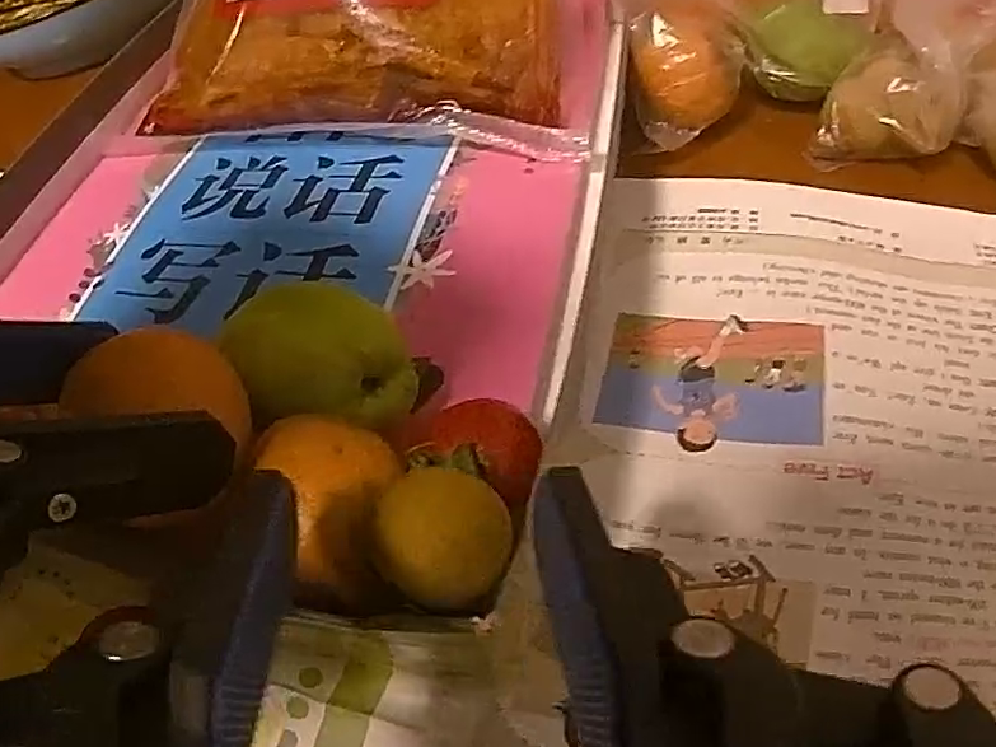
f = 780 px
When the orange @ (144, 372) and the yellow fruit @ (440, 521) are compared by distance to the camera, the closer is the yellow fruit.
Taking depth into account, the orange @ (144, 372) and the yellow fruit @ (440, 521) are 68 mm apart.
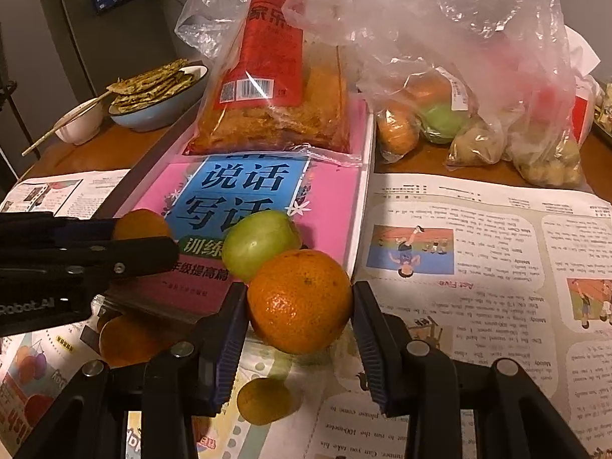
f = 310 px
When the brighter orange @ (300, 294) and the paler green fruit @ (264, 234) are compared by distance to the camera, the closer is the brighter orange.
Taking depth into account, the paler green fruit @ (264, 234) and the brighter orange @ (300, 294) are 76 mm apart.
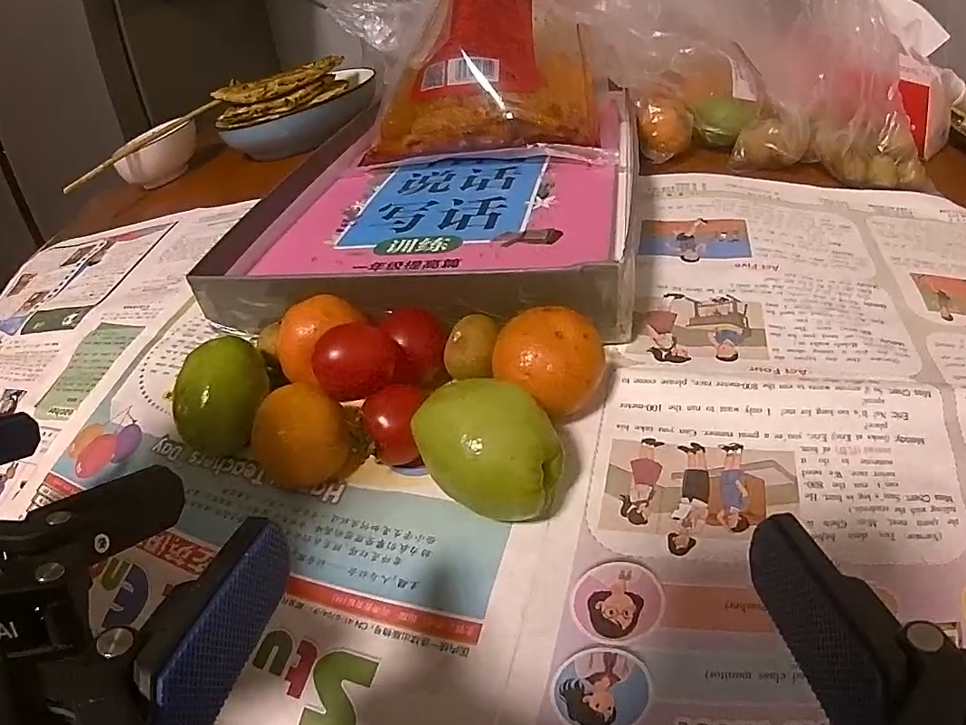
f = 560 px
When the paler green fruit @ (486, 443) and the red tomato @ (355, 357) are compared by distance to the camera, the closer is the paler green fruit.
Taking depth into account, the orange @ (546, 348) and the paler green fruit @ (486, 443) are 45 mm apart.
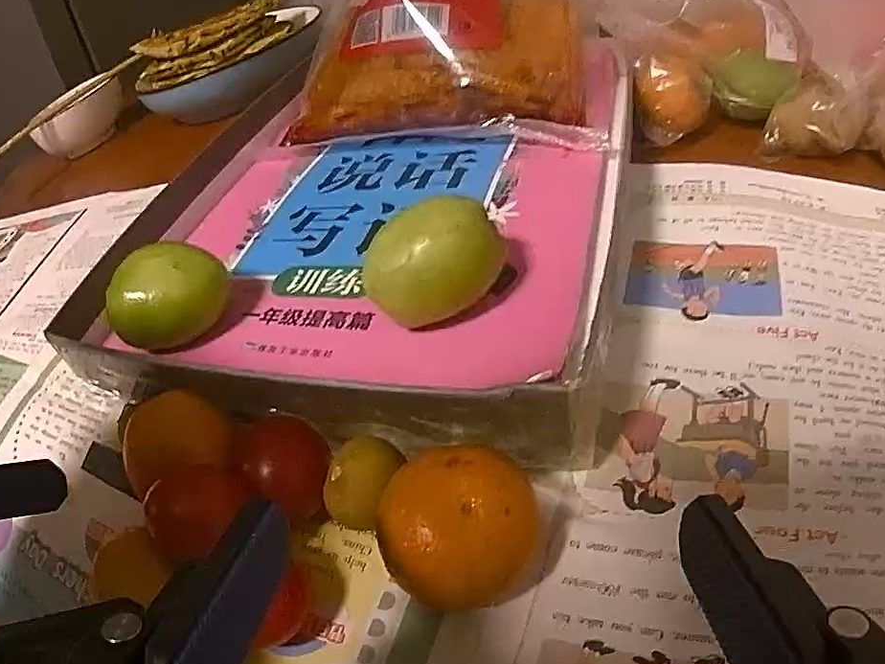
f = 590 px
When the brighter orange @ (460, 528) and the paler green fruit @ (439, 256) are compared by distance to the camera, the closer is the brighter orange.
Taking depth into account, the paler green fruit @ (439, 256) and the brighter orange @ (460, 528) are 88 mm apart.
